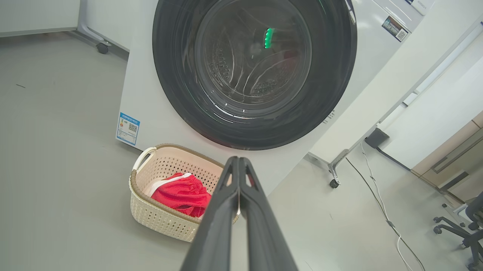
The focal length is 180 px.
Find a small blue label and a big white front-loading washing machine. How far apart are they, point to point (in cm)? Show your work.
Small blue label: pixel (128, 124), depth ≈ 56.5 cm
Big white front-loading washing machine: pixel (250, 70), depth ≈ 47.5 cm
Gap in the image plane ≈ 40.1 cm
Depth gap = 56.5 − 47.5 = 9.0 cm
Total distance = √(gap in the image plane² + depth gap²) = √(40.1² + 9.0²) = 41.1 cm
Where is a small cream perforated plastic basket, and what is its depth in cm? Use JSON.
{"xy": [171, 159], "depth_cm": 55.5}
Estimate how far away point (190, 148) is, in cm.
59.5
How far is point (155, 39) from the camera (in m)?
0.405
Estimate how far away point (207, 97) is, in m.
0.479
